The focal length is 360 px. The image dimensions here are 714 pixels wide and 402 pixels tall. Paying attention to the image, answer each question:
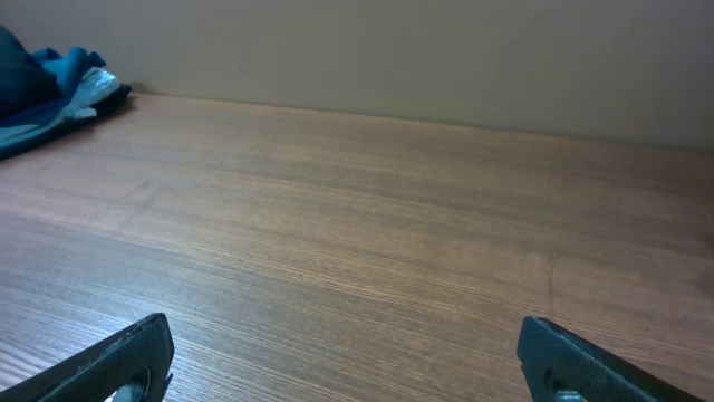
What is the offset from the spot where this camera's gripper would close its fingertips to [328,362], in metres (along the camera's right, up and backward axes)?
(-0.018, -0.083, -0.168)

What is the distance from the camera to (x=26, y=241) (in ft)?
1.233

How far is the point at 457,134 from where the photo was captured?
562mm

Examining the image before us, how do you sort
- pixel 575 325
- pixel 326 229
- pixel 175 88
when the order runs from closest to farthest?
pixel 575 325 → pixel 326 229 → pixel 175 88

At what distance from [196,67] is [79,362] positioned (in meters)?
0.713

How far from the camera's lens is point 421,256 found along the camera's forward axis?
349 mm

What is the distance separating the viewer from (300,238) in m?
0.373

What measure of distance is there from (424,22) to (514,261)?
0.354 metres

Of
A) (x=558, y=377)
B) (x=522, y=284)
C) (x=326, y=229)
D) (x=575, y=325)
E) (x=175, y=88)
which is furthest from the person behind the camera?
(x=175, y=88)

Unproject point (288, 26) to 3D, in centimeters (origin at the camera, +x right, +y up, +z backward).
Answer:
(-10.3, 27.5, -57.2)

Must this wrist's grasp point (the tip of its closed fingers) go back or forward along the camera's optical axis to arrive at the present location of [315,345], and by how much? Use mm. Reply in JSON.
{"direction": "forward", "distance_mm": 179}

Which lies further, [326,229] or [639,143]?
[639,143]

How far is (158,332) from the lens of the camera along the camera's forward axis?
0.288ft

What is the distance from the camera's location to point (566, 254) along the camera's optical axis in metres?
0.347

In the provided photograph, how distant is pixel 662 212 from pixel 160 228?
0.551 m

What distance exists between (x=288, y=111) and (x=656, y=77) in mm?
544

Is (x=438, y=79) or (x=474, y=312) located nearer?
(x=474, y=312)

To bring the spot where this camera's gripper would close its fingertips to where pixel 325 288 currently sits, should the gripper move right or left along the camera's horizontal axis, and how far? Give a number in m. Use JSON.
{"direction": "left", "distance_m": 0.025}

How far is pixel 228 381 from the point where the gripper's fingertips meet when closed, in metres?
0.201

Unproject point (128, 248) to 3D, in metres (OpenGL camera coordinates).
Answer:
(-0.228, -0.049, -0.365)

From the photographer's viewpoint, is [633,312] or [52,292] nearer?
[633,312]

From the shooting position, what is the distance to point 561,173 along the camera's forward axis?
0.466 m

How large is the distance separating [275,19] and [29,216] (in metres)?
0.425

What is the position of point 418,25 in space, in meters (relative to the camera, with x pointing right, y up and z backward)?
(0.093, 0.249, -0.513)

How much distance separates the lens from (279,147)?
1.765 ft

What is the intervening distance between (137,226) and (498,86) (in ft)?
1.674

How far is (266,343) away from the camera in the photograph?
27.5 centimetres
